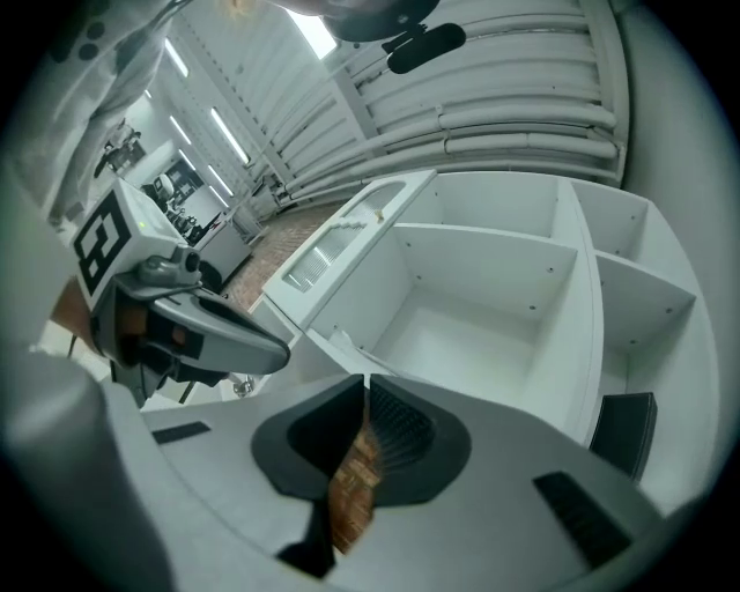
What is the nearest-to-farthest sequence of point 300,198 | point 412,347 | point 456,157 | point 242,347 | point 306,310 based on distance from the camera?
1. point 242,347
2. point 306,310
3. point 412,347
4. point 456,157
5. point 300,198

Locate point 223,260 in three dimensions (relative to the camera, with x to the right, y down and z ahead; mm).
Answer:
(-1848, -387, 1870)

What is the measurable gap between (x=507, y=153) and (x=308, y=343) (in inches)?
53.08

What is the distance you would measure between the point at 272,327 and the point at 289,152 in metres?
2.958

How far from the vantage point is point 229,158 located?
304.6cm

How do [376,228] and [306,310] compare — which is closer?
[306,310]

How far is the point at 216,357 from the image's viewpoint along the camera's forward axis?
3.45 inches

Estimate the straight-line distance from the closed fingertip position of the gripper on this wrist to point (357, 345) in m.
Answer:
0.346

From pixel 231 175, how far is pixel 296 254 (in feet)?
18.623

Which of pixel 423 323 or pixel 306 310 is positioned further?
pixel 423 323

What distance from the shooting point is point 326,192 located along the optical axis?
74.87 inches

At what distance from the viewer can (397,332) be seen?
503 millimetres

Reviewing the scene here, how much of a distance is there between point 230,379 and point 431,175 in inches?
34.12

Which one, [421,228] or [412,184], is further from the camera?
[412,184]

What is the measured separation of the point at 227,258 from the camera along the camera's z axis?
74.89 inches

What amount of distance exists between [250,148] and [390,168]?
9.707ft

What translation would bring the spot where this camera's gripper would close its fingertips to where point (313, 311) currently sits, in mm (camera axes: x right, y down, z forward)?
(-94, -13, 215)

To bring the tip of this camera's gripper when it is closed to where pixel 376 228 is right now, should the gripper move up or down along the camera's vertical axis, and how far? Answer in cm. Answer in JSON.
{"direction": "up", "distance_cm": 20.2}

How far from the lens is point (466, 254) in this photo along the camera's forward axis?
0.345 meters

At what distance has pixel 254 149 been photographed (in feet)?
7.375

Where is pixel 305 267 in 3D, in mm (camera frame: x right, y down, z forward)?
(-169, -64, 465)

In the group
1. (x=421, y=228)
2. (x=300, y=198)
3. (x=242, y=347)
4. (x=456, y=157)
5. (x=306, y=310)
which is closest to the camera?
(x=242, y=347)

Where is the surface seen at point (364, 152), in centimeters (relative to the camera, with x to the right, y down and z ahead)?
(-1.8, -114.8, 122.3)

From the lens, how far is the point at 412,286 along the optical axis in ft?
1.863

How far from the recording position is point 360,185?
155.8 cm

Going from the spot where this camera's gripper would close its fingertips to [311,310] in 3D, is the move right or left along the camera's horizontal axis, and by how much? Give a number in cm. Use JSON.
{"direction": "left", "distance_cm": 9.7}

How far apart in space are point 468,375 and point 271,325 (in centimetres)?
58.0
